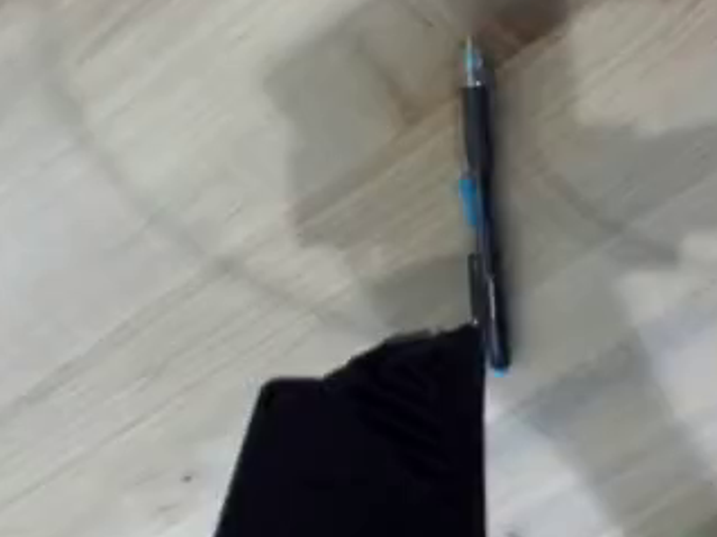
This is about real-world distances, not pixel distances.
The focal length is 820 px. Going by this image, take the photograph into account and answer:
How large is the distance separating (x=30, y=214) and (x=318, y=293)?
4.64 inches

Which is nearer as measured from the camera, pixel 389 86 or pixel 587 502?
pixel 389 86

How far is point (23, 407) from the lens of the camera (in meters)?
0.384

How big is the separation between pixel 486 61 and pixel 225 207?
0.123 m

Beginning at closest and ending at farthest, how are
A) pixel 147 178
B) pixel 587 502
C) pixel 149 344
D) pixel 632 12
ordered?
pixel 632 12, pixel 147 178, pixel 149 344, pixel 587 502

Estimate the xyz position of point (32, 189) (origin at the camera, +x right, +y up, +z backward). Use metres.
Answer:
(-0.128, 0.031, -0.352)

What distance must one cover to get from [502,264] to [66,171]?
18.2 centimetres

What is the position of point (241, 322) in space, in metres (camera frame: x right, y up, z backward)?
(-0.050, -0.024, -0.369)

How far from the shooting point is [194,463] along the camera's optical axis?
39.3 centimetres

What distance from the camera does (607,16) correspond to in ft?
1.061

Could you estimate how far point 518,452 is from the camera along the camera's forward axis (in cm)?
39.0

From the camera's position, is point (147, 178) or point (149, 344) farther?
point (149, 344)

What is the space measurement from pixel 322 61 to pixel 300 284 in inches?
3.72

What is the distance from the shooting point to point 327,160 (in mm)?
346

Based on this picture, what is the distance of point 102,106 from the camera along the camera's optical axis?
1.119 ft

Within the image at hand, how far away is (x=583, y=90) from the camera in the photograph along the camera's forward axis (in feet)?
1.094

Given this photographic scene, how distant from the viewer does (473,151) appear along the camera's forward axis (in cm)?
33.5

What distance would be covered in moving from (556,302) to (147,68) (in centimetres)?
19.6

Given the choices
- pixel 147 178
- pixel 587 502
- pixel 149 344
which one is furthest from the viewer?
pixel 587 502

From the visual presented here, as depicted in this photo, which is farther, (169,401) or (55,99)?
(169,401)

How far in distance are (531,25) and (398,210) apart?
3.68 inches

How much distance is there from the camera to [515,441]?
0.388 metres

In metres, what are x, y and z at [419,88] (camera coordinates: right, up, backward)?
(0.025, 0.073, -0.335)
